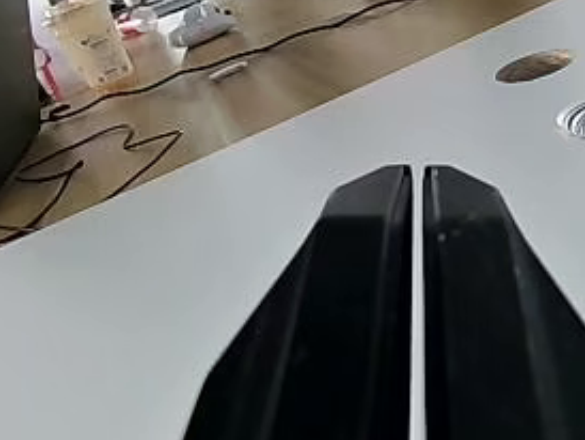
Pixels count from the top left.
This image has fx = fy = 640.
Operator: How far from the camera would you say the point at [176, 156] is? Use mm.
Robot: ~510 millimetres.
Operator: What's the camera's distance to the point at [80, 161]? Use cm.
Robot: ~62.4 centimetres.
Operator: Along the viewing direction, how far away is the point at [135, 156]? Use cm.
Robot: ~55.6 centimetres.
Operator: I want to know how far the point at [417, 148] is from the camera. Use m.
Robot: ~0.329 metres.
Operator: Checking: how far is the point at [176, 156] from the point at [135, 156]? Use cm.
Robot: ~6.0 centimetres.
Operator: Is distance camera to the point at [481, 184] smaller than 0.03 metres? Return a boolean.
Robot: False
